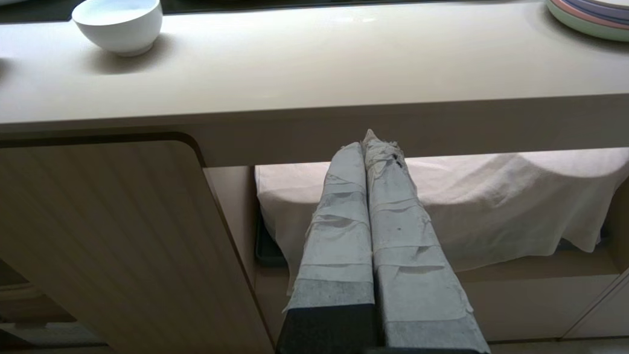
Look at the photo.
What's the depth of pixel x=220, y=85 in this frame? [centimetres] Approx. 49.2 centimetres.
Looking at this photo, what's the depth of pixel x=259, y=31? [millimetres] Approx. 587 millimetres.
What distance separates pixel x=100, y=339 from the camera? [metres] Approx. 0.954 metres.
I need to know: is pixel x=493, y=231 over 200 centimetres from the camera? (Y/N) N.
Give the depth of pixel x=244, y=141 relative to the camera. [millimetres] Approx. 493 millimetres.
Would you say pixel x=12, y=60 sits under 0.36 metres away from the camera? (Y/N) N.
